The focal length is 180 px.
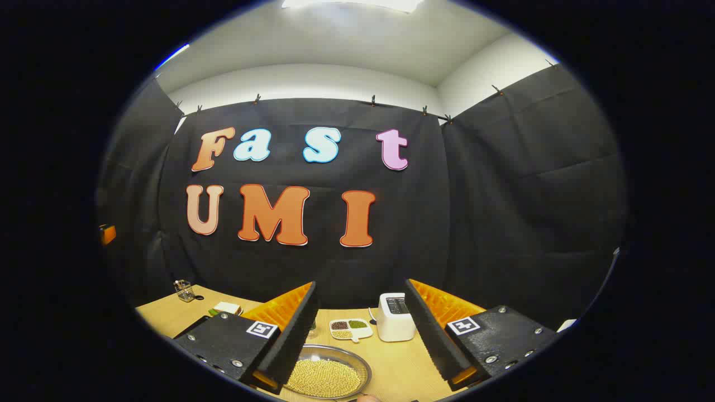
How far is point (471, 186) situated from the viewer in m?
0.84

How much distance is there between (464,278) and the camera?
73.5cm

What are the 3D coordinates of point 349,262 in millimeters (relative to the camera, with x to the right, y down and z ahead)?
(-39, 313, 823)

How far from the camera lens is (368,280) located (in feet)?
2.69

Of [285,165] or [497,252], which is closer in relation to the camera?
[497,252]

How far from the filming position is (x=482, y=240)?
0.71 m

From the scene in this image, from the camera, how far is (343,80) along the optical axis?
1813 millimetres

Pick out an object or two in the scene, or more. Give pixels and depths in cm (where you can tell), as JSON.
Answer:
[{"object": "shallow metal pot", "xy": [329, 373]}, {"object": "toaster", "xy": [396, 317], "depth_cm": 42.4}]

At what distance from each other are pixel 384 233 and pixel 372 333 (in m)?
0.54

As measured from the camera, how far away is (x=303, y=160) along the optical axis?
0.85 m

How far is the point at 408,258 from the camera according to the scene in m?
0.87

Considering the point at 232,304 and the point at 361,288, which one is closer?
the point at 232,304

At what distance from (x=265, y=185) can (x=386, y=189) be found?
2.028 feet

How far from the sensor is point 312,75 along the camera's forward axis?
178.5 centimetres

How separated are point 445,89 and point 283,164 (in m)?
2.42

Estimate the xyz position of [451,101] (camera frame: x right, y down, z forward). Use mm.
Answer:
(1179, -1490, 1675)

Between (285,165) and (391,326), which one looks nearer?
(391,326)

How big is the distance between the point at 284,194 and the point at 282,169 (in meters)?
0.15
